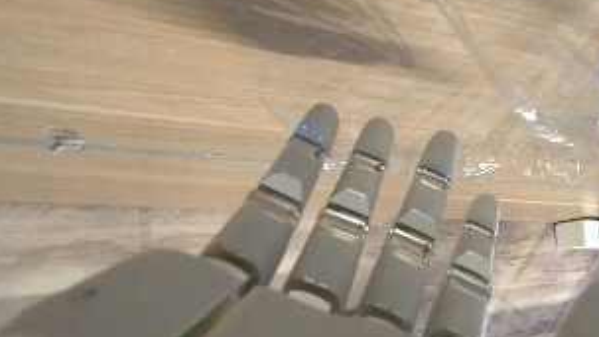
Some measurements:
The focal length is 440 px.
What's the distance between the spot at 71,16 and the spot at 170,34 in centimeters? Tell me briefly. The distance separating the spot at 71,16 and the spot at 170,34 is roughly 3.1 cm.
Determine whether the spot at 243,48 is positioned at a distance of less than 30 cm from the camera. Yes or no? Yes
Tell me how far into the scene the spot at 531,237 sits, measured from the camera. I need it in centimeters. Tell me briefly. Along the camera's viewing axis, the spot at 531,237 is 69.5 cm out.
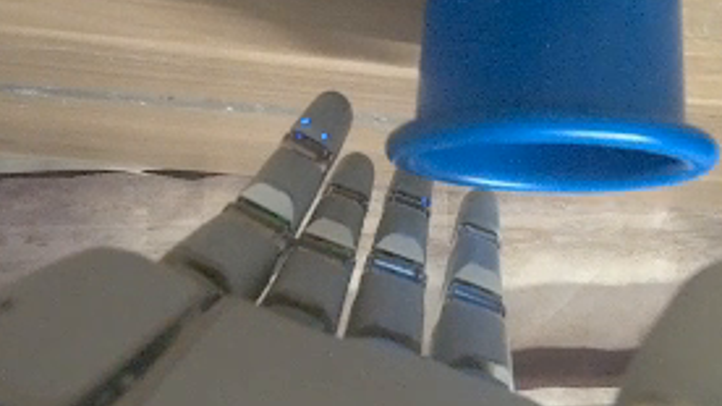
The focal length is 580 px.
What's the distance between the spot at 307,56 and the bowl at 553,53 in centimeters? Tell me briefly. The distance separating the spot at 307,56 and the bowl at 553,53 is roughly 13.2 cm.
Determine whether the spot at 618,24 is positioned at a distance of less than 8 cm from the camera. Yes or no? No
Tell me how far into the scene the bowl at 553,53 sits, measured from the camera. I need it in centimeters. Tell me briefly. Along the camera's viewing axis, the bowl at 553,53 is 10.7 cm out.
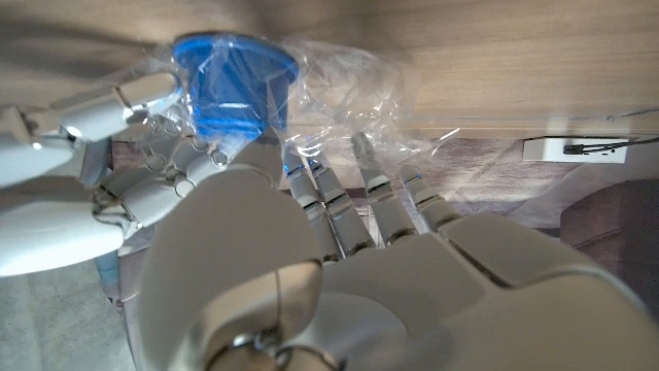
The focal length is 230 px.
What's the distance between the spot at 549,77 and the spot at 105,237 in centimeters? Tell me briefly. The distance separating the spot at 549,77 and the spot at 105,237 is roughly 33.2 cm.
Determine whether the spot at 474,135 is positioned at a distance of less than 70 cm from the camera. Yes or no? Yes
Tell me how far into the scene the spot at 543,46 sits, measured from the camera. I need it in centimeters. Tell me briefly. Along the camera's viewing axis, the spot at 543,46 is 13.0 cm out.
